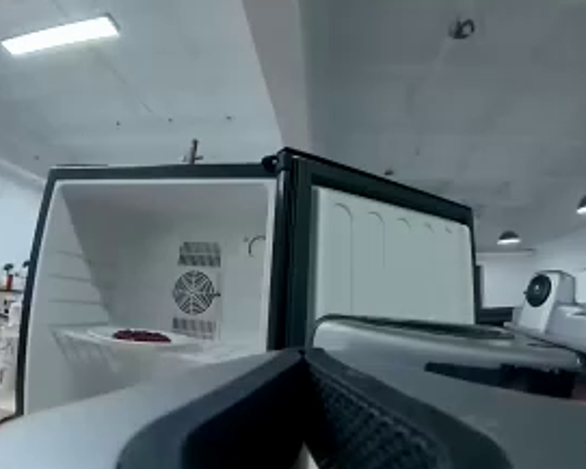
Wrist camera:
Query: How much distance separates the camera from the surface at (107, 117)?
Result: 12.3 ft
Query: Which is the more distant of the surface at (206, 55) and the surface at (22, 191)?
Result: the surface at (22, 191)
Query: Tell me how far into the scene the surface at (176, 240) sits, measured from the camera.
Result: 2.1 ft
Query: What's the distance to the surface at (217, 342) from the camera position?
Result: 1.9 ft
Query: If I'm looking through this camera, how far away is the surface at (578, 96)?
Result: 8.1 ft
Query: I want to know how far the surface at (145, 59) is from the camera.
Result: 9.2 ft
